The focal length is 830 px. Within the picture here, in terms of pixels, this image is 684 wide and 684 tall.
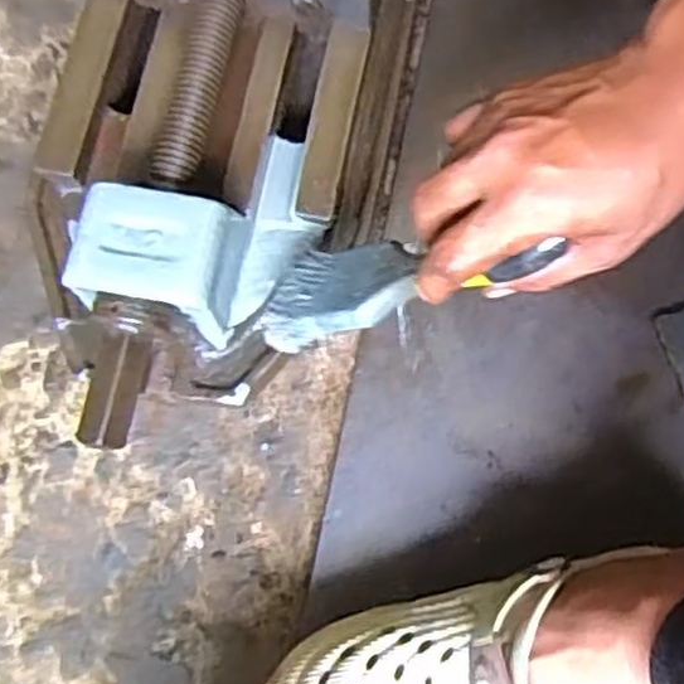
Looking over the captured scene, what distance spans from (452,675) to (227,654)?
14.6cm

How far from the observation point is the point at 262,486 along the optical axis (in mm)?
537

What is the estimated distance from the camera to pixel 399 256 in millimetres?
399

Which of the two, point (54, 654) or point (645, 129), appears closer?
point (645, 129)

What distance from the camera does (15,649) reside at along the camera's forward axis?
0.53 meters

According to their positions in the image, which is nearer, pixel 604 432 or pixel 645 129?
pixel 645 129

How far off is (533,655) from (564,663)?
16 mm

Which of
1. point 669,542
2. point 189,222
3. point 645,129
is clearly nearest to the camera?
point 645,129

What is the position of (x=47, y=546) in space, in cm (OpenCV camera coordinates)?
(-17.5, 11.8, 54.2)

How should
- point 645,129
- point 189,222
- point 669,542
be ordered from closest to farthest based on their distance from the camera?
point 645,129 < point 189,222 < point 669,542

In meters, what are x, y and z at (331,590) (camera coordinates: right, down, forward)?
(-0.003, 0.139, 0.509)

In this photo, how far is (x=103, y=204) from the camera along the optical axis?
0.44 m

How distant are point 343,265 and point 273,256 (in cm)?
8.3

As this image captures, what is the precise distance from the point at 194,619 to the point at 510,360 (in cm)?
24.3

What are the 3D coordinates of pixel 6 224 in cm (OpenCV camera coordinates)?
(-22.5, -8.3, 57.8)

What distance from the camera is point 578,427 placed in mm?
522

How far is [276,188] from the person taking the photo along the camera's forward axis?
0.51 metres

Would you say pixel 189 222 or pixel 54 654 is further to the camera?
pixel 54 654

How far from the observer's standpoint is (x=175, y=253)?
0.43 m

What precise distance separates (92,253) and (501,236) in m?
0.22

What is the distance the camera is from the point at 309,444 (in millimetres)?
537

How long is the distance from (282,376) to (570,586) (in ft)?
0.70

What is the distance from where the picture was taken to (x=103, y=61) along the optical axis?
498 millimetres
